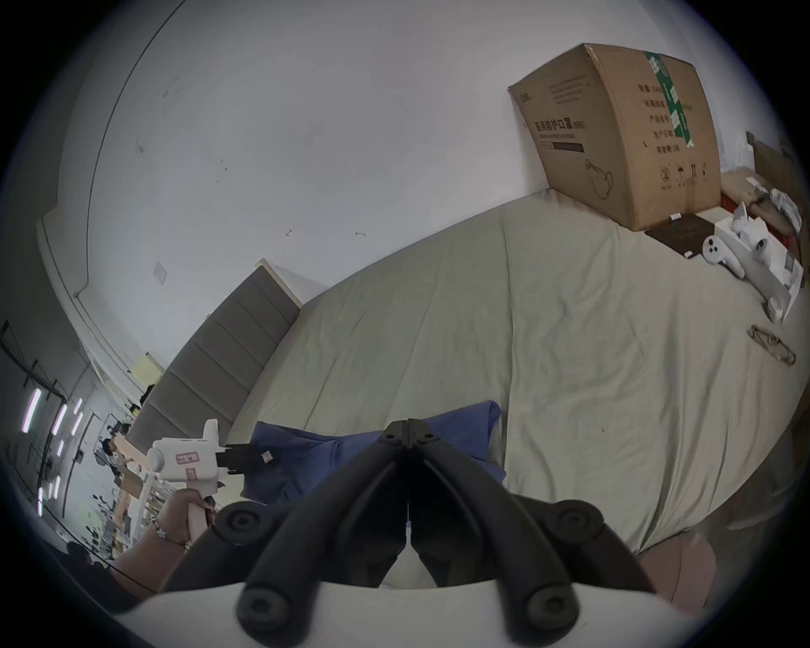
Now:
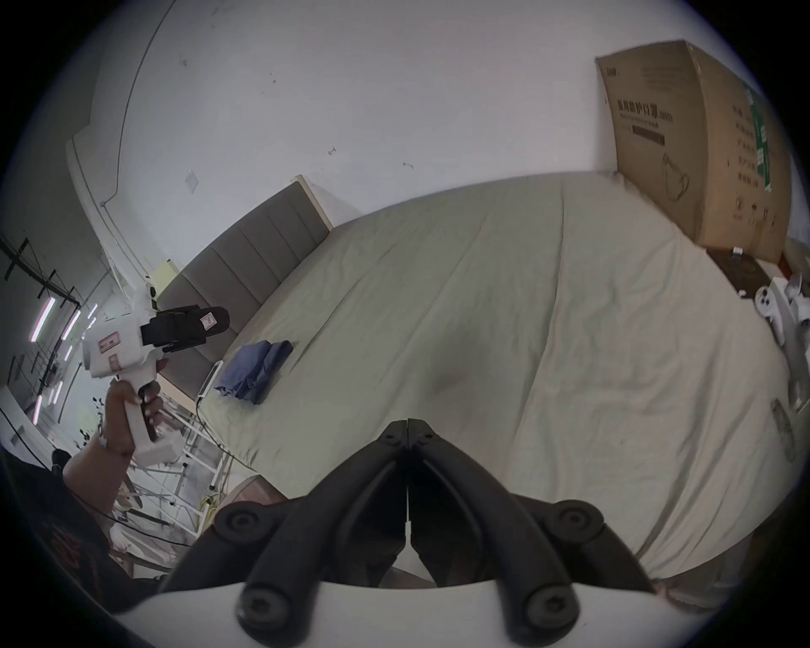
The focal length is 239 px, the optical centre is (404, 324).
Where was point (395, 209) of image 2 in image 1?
[357, 278]
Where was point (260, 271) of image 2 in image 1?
[243, 358]
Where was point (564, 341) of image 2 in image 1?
[527, 363]
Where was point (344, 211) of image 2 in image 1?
[310, 288]
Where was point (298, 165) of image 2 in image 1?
[259, 250]
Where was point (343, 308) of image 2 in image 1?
[329, 382]
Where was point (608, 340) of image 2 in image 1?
[567, 350]
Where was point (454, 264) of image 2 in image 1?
[419, 321]
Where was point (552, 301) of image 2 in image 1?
[510, 331]
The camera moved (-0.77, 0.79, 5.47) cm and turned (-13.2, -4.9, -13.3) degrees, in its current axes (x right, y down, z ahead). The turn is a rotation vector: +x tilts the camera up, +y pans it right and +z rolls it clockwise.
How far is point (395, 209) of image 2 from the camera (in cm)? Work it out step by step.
In image 1: (357, 278)
Lens distortion: too large to triangulate
Depth by eye: about 102.3 cm
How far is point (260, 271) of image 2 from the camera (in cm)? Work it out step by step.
In image 1: (243, 358)
Lens distortion: too large to triangulate
Depth by eye: about 92.1 cm
